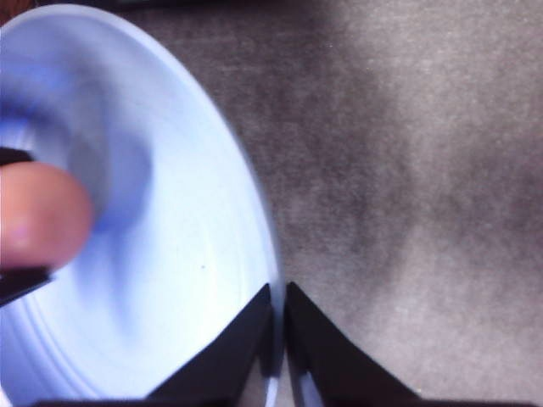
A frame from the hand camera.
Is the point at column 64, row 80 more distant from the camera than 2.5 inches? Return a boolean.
True
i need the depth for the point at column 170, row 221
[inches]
It's 6.1 inches away.
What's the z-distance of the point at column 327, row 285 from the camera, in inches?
Somewhere near 6.6 inches.
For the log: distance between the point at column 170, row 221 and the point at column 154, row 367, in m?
0.062 metres
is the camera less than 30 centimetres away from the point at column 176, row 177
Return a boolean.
True
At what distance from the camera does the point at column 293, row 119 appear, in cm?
Somewhere near 17.1 centimetres.
